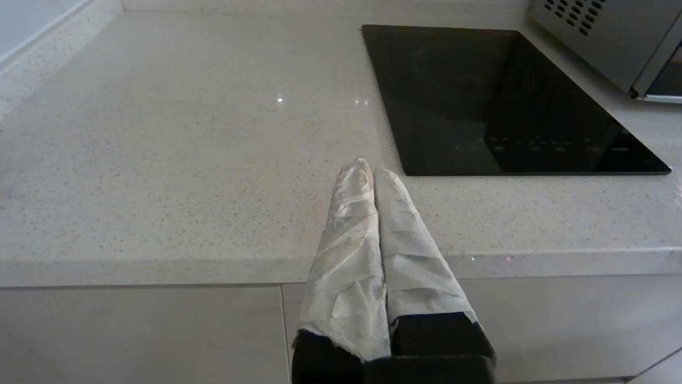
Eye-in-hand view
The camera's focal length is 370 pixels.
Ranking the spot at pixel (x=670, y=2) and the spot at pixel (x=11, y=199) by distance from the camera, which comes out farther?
spot at pixel (x=670, y=2)
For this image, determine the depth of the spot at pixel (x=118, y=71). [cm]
52.6
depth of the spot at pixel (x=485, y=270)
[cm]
33.9
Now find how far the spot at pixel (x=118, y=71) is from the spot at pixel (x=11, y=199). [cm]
26.0
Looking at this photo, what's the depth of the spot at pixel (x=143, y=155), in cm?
39.6
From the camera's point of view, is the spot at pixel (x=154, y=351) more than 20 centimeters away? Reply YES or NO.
YES
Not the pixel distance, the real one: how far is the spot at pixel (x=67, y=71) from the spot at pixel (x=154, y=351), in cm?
41.4
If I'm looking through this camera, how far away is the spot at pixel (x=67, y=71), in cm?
51.6
